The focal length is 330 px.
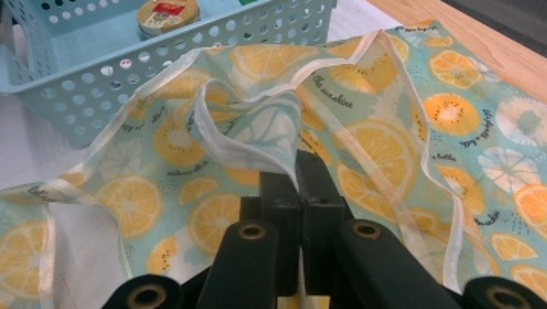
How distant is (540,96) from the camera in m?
0.335

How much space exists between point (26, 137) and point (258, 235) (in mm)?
328

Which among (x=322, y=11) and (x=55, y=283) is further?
(x=322, y=11)

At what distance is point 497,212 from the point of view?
0.798 feet

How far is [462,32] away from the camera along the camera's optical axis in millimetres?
399

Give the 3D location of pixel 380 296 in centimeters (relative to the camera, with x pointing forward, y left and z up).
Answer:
(5.4, -1.7, -2.3)

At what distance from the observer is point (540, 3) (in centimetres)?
140.1

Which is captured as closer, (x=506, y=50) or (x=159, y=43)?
(x=159, y=43)

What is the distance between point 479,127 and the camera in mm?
284

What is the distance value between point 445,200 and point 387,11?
29.4 centimetres

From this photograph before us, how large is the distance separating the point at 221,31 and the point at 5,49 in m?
0.170

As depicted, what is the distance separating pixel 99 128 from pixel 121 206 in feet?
0.281

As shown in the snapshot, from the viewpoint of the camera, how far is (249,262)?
0.203ft

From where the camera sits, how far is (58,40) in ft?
1.291

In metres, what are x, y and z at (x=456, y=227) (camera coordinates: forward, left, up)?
(0.220, -0.119, -0.048)

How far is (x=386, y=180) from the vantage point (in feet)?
0.776

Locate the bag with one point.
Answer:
(241, 140)

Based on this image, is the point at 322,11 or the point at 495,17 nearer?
the point at 322,11
